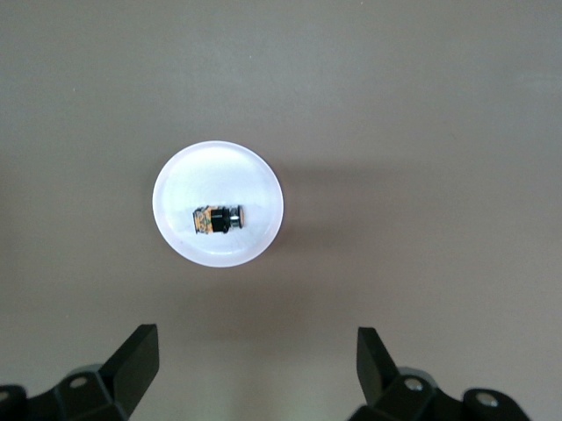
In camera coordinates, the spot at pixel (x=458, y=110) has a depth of 0.479 meters.
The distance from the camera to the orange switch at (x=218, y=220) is 0.475 meters.
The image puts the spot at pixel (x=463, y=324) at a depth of 0.559 meters.
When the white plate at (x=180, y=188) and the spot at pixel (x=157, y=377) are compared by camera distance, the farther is the spot at pixel (x=157, y=377).
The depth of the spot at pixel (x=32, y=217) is 0.495 meters.
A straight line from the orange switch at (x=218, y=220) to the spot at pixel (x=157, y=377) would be 0.305 meters long.
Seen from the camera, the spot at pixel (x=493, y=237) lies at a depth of 0.528 meters.
